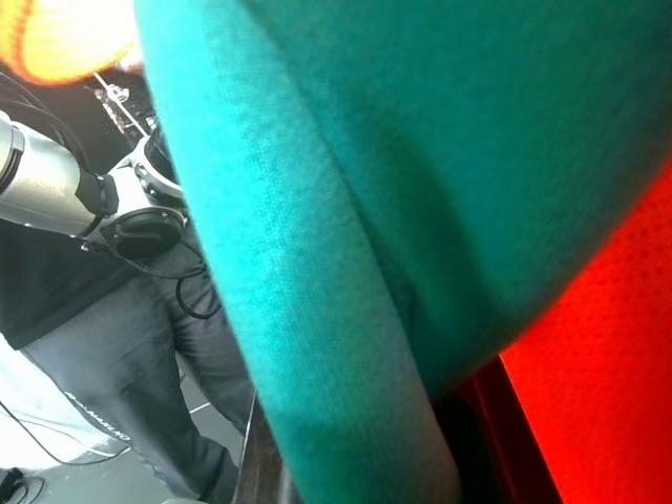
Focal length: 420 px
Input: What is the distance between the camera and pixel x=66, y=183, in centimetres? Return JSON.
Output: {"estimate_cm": 29.1}
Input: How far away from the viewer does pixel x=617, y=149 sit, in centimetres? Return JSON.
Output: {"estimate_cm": 6.3}
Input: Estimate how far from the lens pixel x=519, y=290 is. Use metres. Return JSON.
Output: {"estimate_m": 0.058}
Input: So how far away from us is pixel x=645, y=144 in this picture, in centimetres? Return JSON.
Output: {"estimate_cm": 6.4}
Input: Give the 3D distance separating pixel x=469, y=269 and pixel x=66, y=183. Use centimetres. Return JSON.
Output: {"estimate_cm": 31.5}
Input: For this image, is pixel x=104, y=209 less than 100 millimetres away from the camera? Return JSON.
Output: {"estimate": false}
